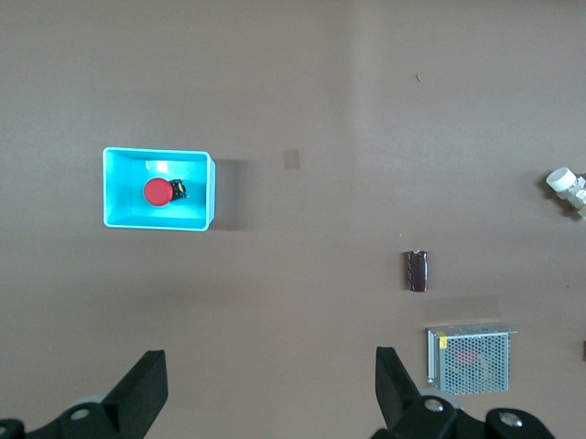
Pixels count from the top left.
1. In the wrist view, how should the gripper be shifted to sit in line with the red button at <157, 187>? Measure in cm. Tell me briefly.
Shift 17.4cm left and 8.2cm up.
2. In gripper-forward terms, how far away is the red button at <157, 187> from the tips? Measure in cm. Tell me briefly.
31.5cm forward.
